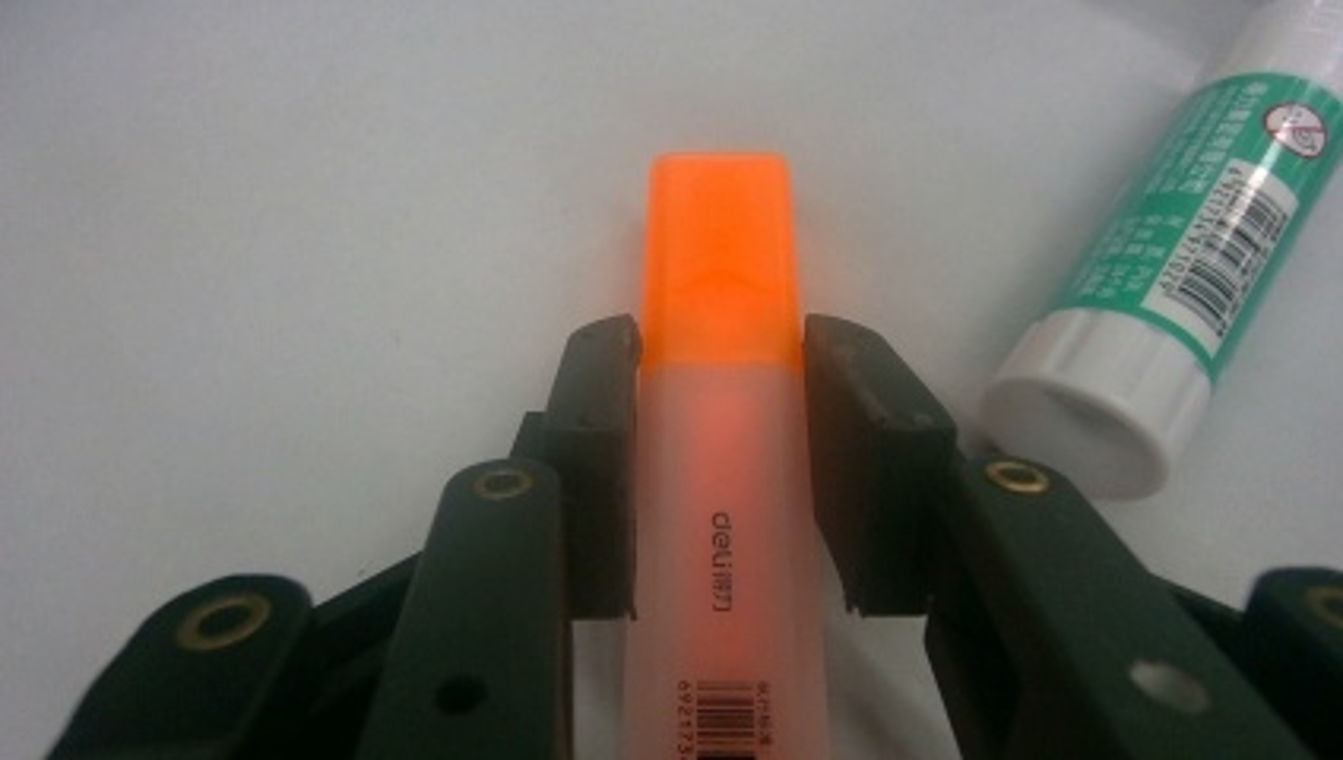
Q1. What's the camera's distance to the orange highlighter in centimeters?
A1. Somewhere near 9.2 centimetres.

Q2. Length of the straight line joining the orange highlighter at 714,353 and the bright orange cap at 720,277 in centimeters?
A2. Roughly 1.2 centimetres in a straight line.

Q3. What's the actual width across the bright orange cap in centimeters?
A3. That'd be about 2.1 centimetres.

